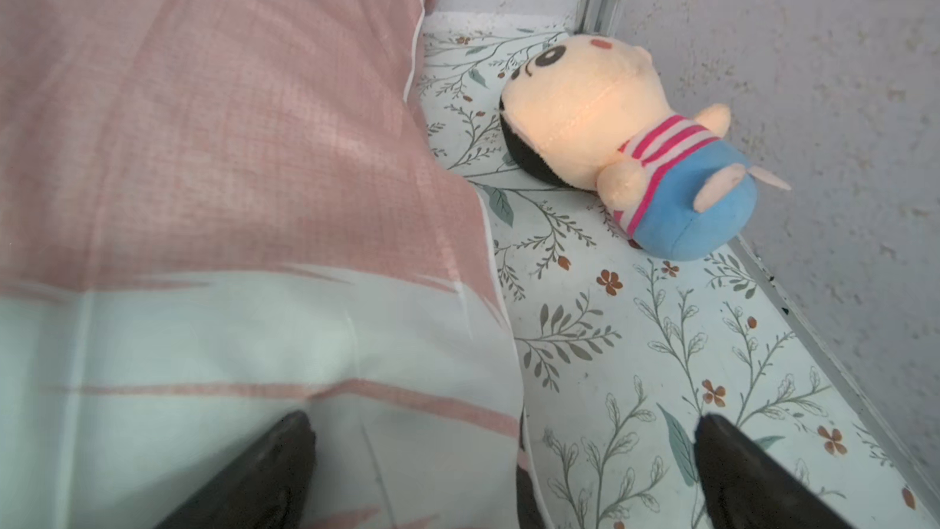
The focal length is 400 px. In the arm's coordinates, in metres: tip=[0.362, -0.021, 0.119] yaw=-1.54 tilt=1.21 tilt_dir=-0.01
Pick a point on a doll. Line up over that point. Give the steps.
Doll: at (631, 155)
Going straight down, the gripper lands at: (486, 517)
Gap right in the picture ≈ 0.078 m
Gap up in the picture ≈ 0.159 m
Picture right, in the arm's axes = (cos(yaw), sin(yaw)) = (cos(-1.54), sin(-1.54)) = (0.031, -1.000)
Picture up, in the arm's axes = (-sin(yaw), cos(yaw)) = (1.000, 0.031)
Move = gap right * picture right + gap up * picture up = 0.078 * (0.031, -1.000) + 0.159 * (1.000, 0.031) = (0.161, -0.073) m
Target = tip + move = (0.362, -0.021) + (0.161, -0.073) = (0.523, -0.094) m
Distance to move = sqrt(0.161^2 + (-0.073)^2) = 0.177 m
Lined up already (within 0.02 m)? 0.177 >= 0.02, so no
